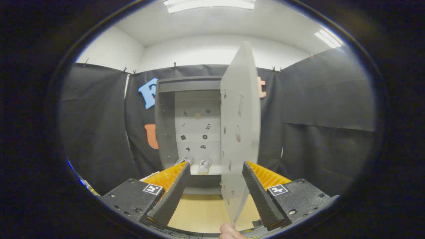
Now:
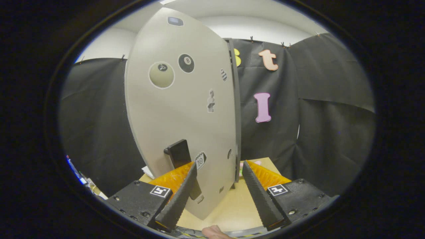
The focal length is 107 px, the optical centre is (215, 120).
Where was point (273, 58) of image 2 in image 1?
[262, 85]
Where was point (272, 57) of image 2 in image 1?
[261, 84]
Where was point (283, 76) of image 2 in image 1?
[270, 103]
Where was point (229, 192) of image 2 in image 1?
[219, 203]
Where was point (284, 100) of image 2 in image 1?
[269, 124]
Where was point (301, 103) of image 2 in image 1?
[285, 127]
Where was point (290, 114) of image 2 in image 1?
[274, 136]
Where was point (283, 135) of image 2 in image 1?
[267, 155]
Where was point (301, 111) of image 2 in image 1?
[285, 134]
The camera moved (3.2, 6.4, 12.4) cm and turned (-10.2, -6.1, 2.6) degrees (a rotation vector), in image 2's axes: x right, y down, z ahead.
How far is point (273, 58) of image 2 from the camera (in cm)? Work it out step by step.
In image 1: (262, 85)
Lens distortion: too large to triangulate
Depth ≈ 76.8 cm
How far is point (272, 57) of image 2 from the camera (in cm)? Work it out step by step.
In image 1: (261, 84)
Lens distortion: too large to triangulate
Depth ≈ 76.7 cm
